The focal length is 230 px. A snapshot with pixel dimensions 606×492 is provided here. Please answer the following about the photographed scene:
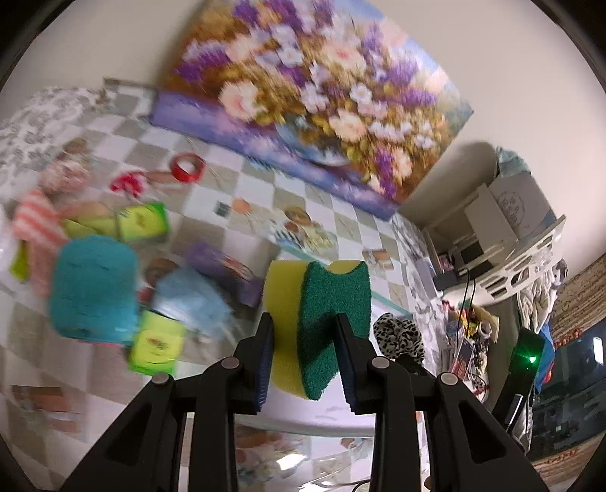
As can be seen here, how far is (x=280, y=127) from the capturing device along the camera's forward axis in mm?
372

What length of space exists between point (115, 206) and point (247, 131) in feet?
0.853

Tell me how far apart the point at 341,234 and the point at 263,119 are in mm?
261

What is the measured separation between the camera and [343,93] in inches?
13.34

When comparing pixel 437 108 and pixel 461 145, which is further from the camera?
pixel 461 145

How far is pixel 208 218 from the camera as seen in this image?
11.81 inches

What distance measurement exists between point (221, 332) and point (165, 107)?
1.276 ft

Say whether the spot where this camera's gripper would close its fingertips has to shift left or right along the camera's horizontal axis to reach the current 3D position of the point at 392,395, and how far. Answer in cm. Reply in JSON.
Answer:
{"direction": "right", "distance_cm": 2.7}

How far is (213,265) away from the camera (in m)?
0.238

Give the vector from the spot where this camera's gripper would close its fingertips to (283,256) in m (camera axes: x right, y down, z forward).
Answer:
(-0.025, -0.041, 0.194)

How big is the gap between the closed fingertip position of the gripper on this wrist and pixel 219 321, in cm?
13.0

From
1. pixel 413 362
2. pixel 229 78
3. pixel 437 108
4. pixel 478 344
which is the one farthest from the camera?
pixel 478 344

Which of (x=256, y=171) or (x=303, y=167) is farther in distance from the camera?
(x=303, y=167)

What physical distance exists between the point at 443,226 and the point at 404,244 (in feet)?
1.034

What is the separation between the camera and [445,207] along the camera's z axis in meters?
0.668

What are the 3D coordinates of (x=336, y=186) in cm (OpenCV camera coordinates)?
(7.4, -15.8, 47.8)

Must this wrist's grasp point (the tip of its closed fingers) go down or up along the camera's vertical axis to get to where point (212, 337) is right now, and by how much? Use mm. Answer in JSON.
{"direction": "down", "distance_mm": 45}

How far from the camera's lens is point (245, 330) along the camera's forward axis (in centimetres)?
25.8

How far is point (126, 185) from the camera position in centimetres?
22.8

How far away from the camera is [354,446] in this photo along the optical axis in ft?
0.818

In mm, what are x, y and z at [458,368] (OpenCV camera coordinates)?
(366, 254, 411)

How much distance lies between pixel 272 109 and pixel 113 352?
426mm

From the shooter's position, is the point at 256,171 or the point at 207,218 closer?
the point at 207,218

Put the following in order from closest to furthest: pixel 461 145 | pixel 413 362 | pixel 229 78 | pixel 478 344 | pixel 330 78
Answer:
pixel 413 362
pixel 229 78
pixel 330 78
pixel 461 145
pixel 478 344

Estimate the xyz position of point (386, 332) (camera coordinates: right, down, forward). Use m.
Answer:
(0.091, 0.079, 0.232)

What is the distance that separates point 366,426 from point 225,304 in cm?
27.2

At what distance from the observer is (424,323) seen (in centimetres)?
47.5
